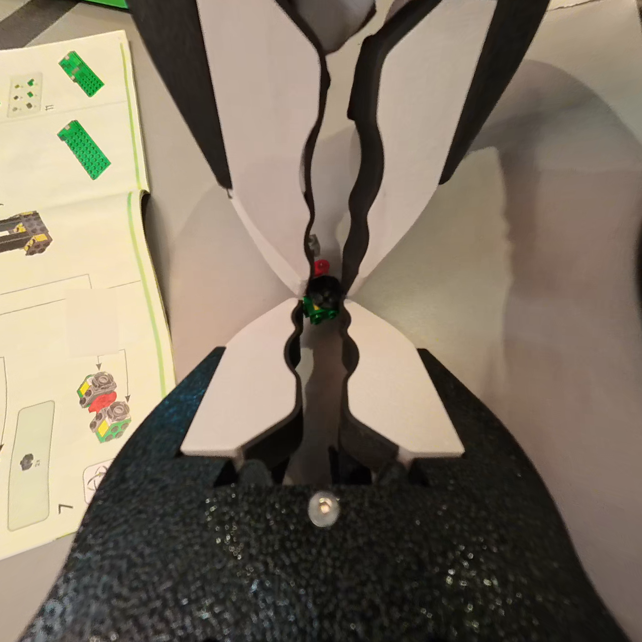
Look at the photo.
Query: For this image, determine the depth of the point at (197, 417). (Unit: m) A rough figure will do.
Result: approximately 0.07 m
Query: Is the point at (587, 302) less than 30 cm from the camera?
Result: yep
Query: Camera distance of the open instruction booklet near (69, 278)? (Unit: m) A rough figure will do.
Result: approximately 0.15 m
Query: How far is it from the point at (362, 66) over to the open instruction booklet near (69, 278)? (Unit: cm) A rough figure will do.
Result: approximately 18 cm
